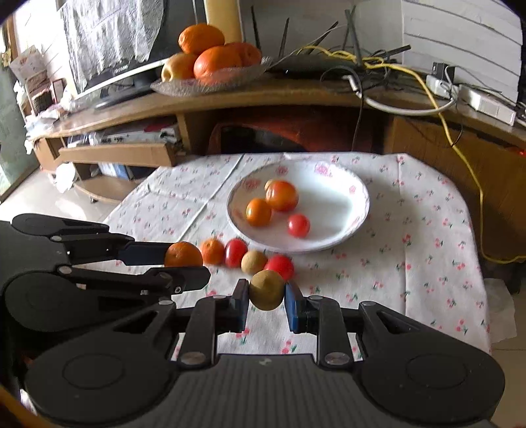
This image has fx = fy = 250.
The true width of the white flowered bowl seen at <333, 195> is 18 cm.
Of the white flowered bowl seen at <333, 195> and the shiny red tomato seen at <298, 223>, the one sitting further away is the white flowered bowl.
Measured in 3D, the distance from the white flowered bowl seen at <333, 195> to the shiny red tomato seen at <298, 223> is 9 cm.
